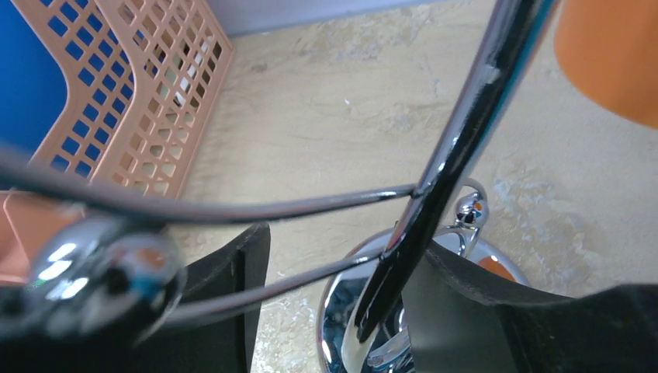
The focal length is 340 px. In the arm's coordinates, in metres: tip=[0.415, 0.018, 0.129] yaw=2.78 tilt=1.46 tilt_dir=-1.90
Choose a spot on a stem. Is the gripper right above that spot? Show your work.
Stem: pixel (438, 163)
Where the gripper would land: (375, 296)
Error right in the image: about 0.043 m
Error up in the image: about -0.024 m, after correcting for the viewing angle (in raw pixels, the point is above the landing spot)
Image right, in the arm's axes = (cos(yaw), sin(yaw)) = (cos(2.78), sin(2.78)) = (-0.935, 0.354)
Image up, in the arm's axes = (-sin(yaw), cos(yaw)) = (-0.354, -0.935)
Move = error right * image right + error up * image up = 0.043 * (-0.935, 0.354) + (-0.024) * (-0.354, -0.935) = (-0.032, 0.038) m
Goal = tip + move = (0.415, 0.018) + (-0.032, 0.038) = (0.383, 0.056) m
Distance to move = sqrt((-0.032)^2 + 0.038^2) = 0.050 m
Lined up (within 0.02 m)? 0.050 >= 0.02, so no
